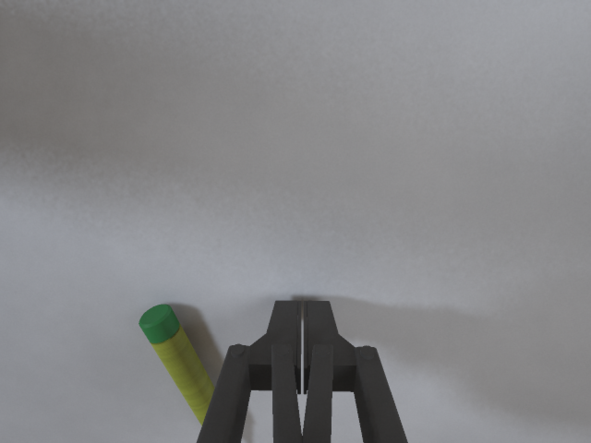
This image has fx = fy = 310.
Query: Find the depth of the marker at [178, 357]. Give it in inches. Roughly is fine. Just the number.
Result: 6
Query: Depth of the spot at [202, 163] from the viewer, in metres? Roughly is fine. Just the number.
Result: 0.11
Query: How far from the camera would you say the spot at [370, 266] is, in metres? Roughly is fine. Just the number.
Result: 0.13
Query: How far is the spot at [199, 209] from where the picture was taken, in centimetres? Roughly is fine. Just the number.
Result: 12
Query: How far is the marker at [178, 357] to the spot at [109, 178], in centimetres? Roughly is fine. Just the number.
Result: 8
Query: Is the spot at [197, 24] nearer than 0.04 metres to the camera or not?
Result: No.
